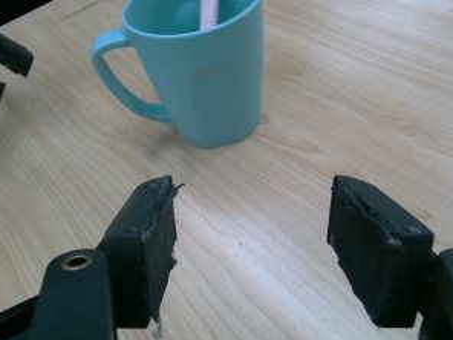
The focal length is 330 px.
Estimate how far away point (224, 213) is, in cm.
22.8
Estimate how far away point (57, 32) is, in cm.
42.3
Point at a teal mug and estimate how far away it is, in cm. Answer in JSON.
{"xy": [202, 65], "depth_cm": 19.4}
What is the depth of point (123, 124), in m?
0.298
